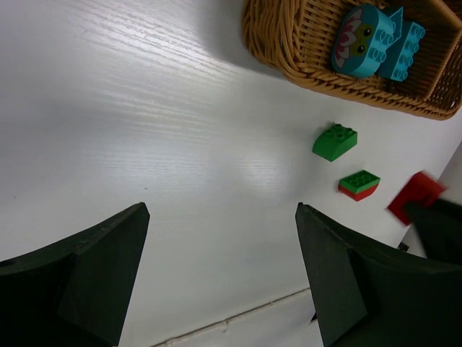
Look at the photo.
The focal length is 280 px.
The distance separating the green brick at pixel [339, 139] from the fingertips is 24.2 centimeters.
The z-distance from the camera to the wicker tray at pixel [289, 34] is 18.2 centimeters.
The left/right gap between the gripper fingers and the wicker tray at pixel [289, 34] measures 4.4 centimeters to the right.
